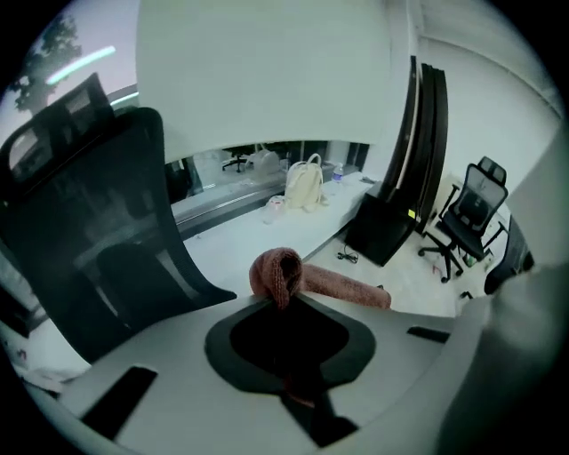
**How far from the camera would you say point (x=208, y=113) is? Use a full sentence.**
Point (x=208, y=113) sits 12in from the camera.

**Is it the case that point (x=296, y=284) lies farther from the camera than point (x=273, y=106)?**
No.

**So how far away from us is point (x=333, y=253) in this picture? Use a full sentence.**
The camera sees point (x=333, y=253) at a depth of 41in.

**hey which is further back, point (x=215, y=270) or point (x=395, y=136)
Use a full sentence.**
In terms of distance to the camera, between point (x=215, y=270) and point (x=395, y=136) the larger belongs to point (x=395, y=136).

